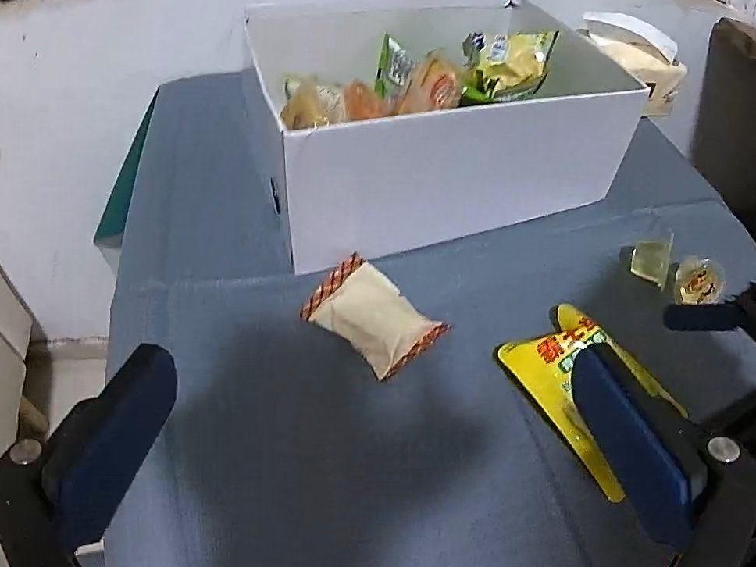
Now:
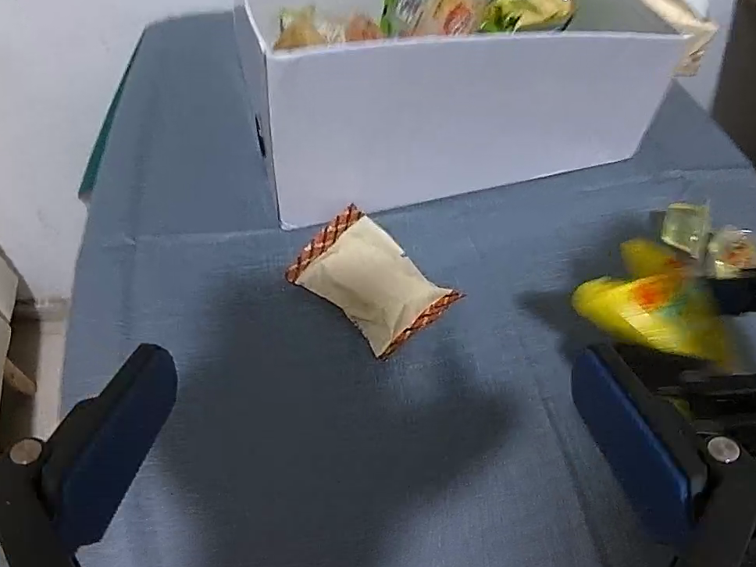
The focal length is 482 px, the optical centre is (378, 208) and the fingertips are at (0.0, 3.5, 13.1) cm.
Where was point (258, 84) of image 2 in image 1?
[271, 148]
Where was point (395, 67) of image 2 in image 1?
[390, 140]
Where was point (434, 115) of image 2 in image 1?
[423, 176]
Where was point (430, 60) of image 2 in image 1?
[420, 132]
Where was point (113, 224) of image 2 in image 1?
[143, 270]
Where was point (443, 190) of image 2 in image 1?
[433, 238]
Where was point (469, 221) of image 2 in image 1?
[457, 263]
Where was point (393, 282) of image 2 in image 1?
[391, 317]
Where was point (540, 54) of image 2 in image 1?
[516, 118]
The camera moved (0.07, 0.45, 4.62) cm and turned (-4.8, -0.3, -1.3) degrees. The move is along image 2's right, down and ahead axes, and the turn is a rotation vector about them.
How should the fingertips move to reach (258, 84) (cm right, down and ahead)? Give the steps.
In image 1: (271, 148)
Lens distortion: too large to triangulate
Estimated depth ≈ 24.6 cm
Right of the camera ≈ -6.4 cm
Down from the camera ≈ -6.6 cm
From the fingertips = (right, down, depth) - fingertips = (-6.4, -6.6, 24.6) - (0.0, 3.5, 13.1) = (-6.4, -10.1, 11.5) cm
Between the fingers? no
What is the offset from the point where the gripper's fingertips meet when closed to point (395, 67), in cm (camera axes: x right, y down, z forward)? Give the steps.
In image 1: (390, 140)
Lens distortion: too large to triangulate
Estimated depth ≈ 21.3 cm
Right of the camera ≈ 0.8 cm
Down from the camera ≈ -6.4 cm
From the fingertips = (right, down, depth) - fingertips = (0.8, -6.4, 21.3) - (0.0, 3.5, 13.1) = (0.8, -9.9, 8.2) cm
Between the fingers? no
